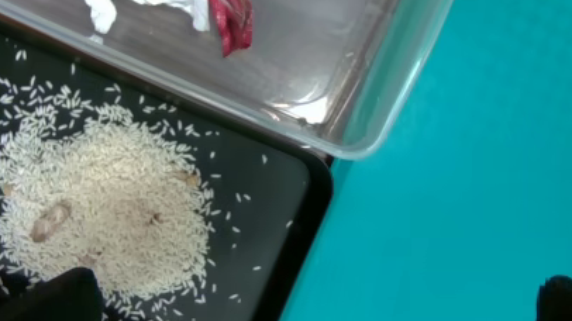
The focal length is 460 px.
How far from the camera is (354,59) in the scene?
0.33 metres

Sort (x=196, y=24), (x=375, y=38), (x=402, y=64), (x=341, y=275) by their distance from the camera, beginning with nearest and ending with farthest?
(x=402, y=64) → (x=196, y=24) → (x=375, y=38) → (x=341, y=275)

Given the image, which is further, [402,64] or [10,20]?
[10,20]

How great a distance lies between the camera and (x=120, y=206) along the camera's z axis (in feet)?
1.08

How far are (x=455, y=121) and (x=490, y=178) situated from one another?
54 mm

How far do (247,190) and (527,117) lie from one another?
8.96 inches

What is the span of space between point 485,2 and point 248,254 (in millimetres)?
263

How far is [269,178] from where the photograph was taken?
1.111 ft

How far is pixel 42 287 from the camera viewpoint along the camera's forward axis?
0.09 meters

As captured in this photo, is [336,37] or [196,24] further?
[336,37]

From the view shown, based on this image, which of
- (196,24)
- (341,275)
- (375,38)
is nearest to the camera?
(196,24)

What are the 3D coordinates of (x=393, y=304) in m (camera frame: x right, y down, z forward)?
(0.085, 0.112, 0.358)

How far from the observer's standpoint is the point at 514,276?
363 mm

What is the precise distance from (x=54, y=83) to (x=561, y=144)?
1.260 ft

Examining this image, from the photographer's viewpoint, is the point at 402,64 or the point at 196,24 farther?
the point at 196,24

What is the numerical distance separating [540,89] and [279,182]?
22.0 centimetres

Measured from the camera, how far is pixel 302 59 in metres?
0.33

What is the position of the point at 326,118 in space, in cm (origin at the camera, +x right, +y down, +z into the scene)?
(3.0, -3.1, 33.4)

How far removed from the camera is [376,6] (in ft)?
1.08

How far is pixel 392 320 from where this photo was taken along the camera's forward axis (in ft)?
1.18

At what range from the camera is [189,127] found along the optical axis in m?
0.33

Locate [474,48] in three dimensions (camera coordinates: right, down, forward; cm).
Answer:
(14.6, -8.7, 33.9)

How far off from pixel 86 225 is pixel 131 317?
7.3 cm
